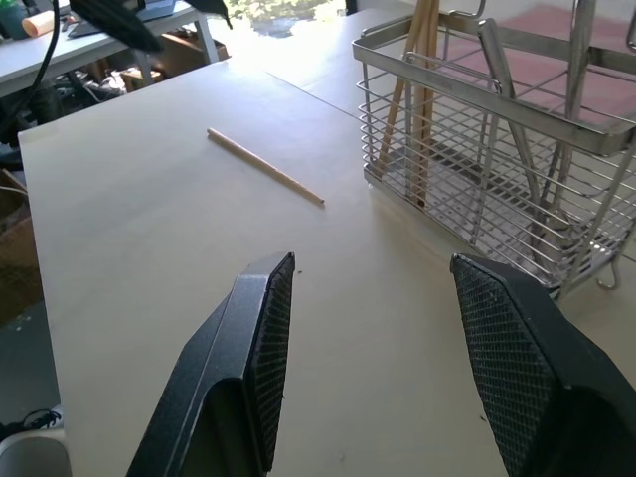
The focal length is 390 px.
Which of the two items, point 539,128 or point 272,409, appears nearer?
point 272,409

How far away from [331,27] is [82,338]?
743 mm

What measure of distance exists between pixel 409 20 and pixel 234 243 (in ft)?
0.782

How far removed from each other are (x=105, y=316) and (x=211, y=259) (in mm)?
96

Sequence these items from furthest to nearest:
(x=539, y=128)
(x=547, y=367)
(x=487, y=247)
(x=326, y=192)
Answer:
(x=326, y=192)
(x=487, y=247)
(x=539, y=128)
(x=547, y=367)

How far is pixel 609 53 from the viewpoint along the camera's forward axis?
0.693ft

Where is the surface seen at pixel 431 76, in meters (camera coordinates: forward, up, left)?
(0.242, 0.102, -0.074)

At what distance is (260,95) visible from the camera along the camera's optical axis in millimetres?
598

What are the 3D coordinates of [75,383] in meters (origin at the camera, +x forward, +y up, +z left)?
(0.278, -0.104, 0.171)

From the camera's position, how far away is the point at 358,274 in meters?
0.309

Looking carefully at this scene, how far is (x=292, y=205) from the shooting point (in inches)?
15.21

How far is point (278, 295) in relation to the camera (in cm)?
8.0

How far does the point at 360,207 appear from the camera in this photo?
369 mm

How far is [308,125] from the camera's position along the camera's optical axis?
50.3cm

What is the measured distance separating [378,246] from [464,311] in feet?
0.766

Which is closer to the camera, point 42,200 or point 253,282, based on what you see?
point 253,282

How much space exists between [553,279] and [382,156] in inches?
7.12

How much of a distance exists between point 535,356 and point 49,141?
0.706m

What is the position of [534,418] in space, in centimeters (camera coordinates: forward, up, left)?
(6.1, -2.9, -3.5)

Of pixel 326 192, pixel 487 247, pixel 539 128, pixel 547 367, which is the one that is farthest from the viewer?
pixel 326 192

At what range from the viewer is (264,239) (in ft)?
1.169

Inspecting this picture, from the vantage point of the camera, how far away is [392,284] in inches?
11.64

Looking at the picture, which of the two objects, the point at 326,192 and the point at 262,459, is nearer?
the point at 262,459
